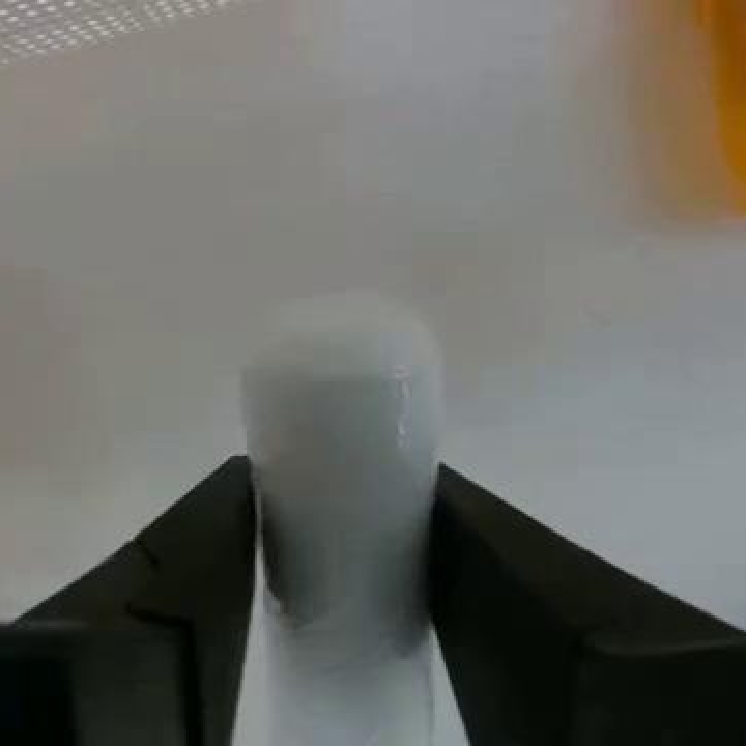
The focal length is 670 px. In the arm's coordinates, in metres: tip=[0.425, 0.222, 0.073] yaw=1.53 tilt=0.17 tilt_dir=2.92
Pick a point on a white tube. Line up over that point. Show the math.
White tube: at (340, 456)
Where the gripper would land: (346, 495)
Error right in the picture: about -0.003 m
Error up in the picture: about 0.012 m
Picture right, in the arm's axes = (cos(yaw), sin(yaw)) = (cos(1.53), sin(1.53)) = (0.041, 0.999)
Picture up, in the arm's axes = (-sin(yaw), cos(yaw)) = (-0.999, 0.041)
Move = error right * picture right + error up * picture up = -0.003 * (0.041, 0.999) + 0.012 * (-0.999, 0.041) = (-0.012, -0.003) m
Target = tip + move = (0.425, 0.222) + (-0.012, -0.003) = (0.413, 0.219) m
Distance to move = sqrt((-0.012)^2 + (-0.003)^2) = 0.012 m
Already lined up (within 0.02 m)? 0.012 < 0.02, so yes
